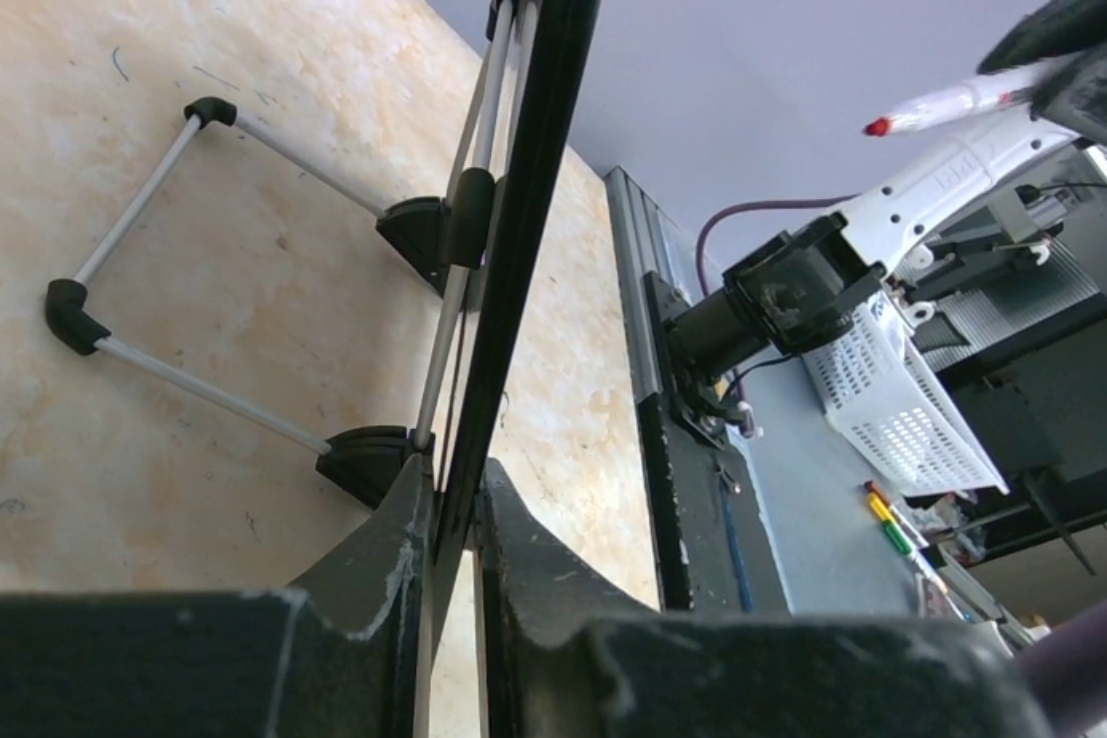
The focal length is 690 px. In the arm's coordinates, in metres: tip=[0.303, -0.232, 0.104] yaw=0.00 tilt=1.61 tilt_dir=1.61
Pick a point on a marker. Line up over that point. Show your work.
Marker: at (984, 94)
Going straight down, the gripper lands at: (249, 622)
Error right in the image ≈ 0.073 m
Error up in the image ≈ 0.080 m
Image right, in the arm's axes = (cos(yaw), sin(yaw)) = (cos(0.00), sin(0.00)) = (1.000, 0.000)
Image up, in the arm's axes = (-sin(yaw), cos(yaw)) = (0.000, 1.000)
Move = error right * image right + error up * image up = 0.073 * (1.000, 0.000) + 0.080 * (0.000, 1.000) = (0.073, 0.080) m
Target = tip + move = (0.303, -0.232) + (0.073, 0.080) = (0.376, -0.152) m
Distance to move = sqrt(0.073^2 + 0.080^2) = 0.108 m
Lined up before the move (within 0.02 m)? 0.108 >= 0.02, so no
